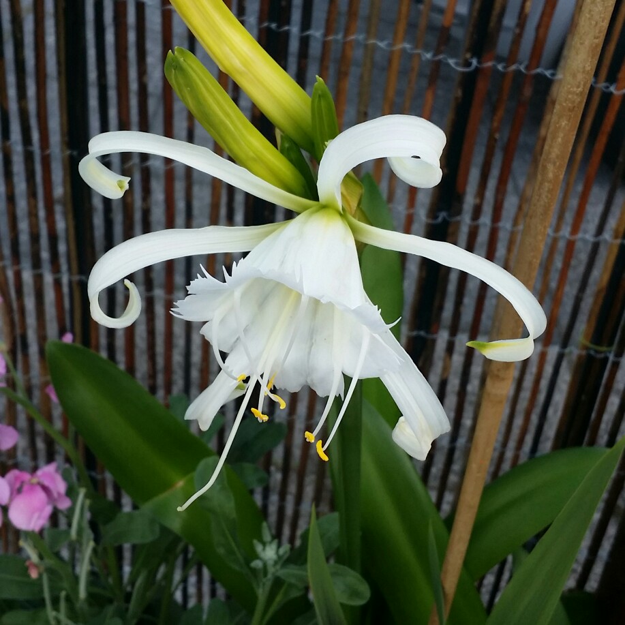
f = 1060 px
If I'm looking through this camera, how far away is the green leaf at x=148, y=454? I need it in meters. Format: JSON
Answer:
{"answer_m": 0.439}
What's the physical length of the yellow-green bud at x=229, y=123? I need it in meters. Format: JSON
Answer:
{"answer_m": 0.054}
